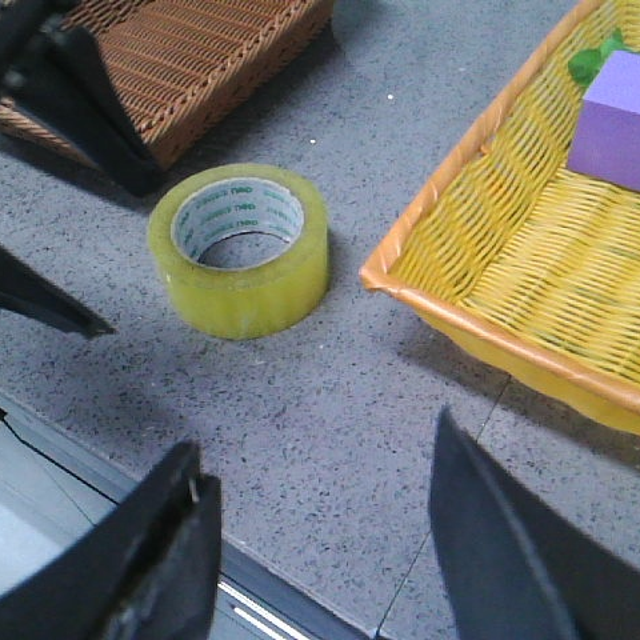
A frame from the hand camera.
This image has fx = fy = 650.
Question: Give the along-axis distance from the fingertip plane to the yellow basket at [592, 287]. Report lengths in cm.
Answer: 28.0

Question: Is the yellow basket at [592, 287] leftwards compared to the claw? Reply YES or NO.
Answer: NO

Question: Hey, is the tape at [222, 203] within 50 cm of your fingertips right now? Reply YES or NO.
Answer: YES

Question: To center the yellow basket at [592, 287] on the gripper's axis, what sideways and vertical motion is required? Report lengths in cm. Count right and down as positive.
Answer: 16.7, 5.9

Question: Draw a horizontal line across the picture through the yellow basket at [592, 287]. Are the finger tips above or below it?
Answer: below

